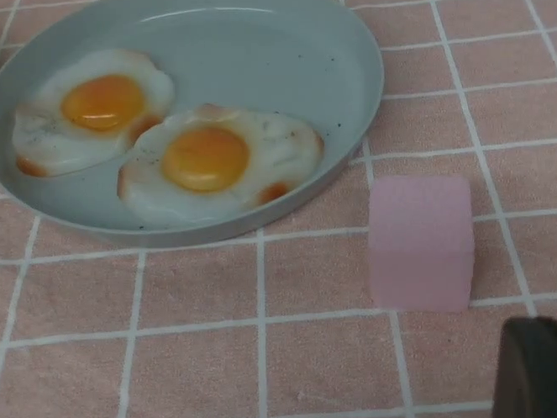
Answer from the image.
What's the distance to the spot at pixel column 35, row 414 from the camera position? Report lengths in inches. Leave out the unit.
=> 10.4
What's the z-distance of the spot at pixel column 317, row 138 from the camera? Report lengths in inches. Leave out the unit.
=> 13.1
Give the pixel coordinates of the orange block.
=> Not found
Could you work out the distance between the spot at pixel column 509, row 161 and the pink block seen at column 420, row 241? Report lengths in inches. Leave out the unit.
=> 3.4
